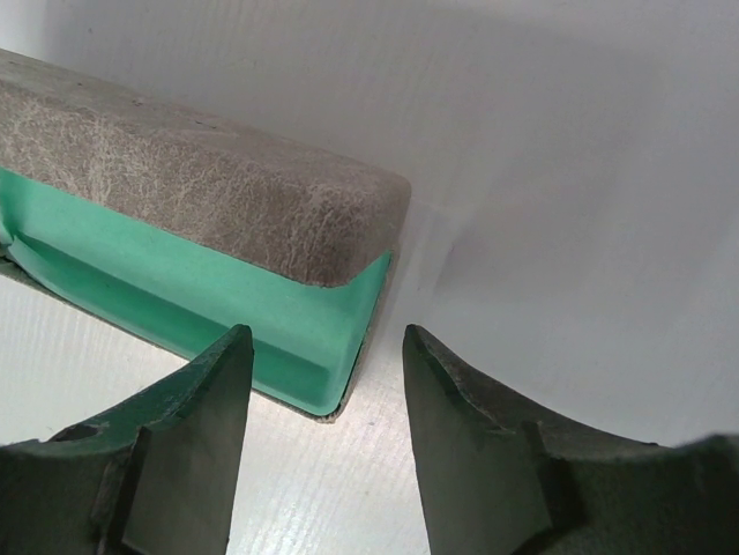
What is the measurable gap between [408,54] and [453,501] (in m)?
0.125

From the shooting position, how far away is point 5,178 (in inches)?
7.18

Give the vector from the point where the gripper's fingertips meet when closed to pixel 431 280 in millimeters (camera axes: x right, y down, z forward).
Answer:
(33, -16, 14)

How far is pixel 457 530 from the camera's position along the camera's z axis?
8.8 cm

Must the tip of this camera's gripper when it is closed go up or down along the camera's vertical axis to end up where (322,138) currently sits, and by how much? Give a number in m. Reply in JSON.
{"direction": "up", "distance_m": 0.063}

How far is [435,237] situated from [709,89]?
8.2 cm

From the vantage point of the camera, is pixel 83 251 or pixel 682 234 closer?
pixel 682 234

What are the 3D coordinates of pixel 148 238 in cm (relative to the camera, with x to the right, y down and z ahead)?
(-8.4, -1.5, 18.2)

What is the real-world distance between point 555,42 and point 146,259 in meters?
0.156

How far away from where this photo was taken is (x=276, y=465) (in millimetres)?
188

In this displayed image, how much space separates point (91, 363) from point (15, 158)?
131 mm

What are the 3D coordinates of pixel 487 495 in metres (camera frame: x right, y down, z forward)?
(0.017, 0.031, 0.071)

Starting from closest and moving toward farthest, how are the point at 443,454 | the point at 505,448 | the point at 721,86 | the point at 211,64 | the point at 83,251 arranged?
1. the point at 505,448
2. the point at 443,454
3. the point at 721,86
4. the point at 211,64
5. the point at 83,251

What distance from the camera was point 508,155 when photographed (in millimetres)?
152

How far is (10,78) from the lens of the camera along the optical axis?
0.324ft

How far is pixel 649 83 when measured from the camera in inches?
5.57

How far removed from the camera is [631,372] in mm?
155

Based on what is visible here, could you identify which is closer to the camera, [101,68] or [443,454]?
[443,454]

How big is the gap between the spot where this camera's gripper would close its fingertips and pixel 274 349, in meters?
0.037

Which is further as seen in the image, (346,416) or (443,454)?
(346,416)

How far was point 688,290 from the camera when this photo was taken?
0.485 ft

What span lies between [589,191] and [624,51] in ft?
0.127

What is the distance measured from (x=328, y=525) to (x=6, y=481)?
16.8 cm

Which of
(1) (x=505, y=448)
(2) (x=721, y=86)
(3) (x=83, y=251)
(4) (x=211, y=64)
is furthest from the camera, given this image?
(3) (x=83, y=251)

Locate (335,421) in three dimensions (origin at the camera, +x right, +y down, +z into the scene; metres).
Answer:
(-0.013, 0.052, 0.179)

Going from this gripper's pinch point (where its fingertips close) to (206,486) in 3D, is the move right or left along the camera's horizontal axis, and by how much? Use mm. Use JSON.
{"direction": "left", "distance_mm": 17}

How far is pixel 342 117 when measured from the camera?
6.33 inches
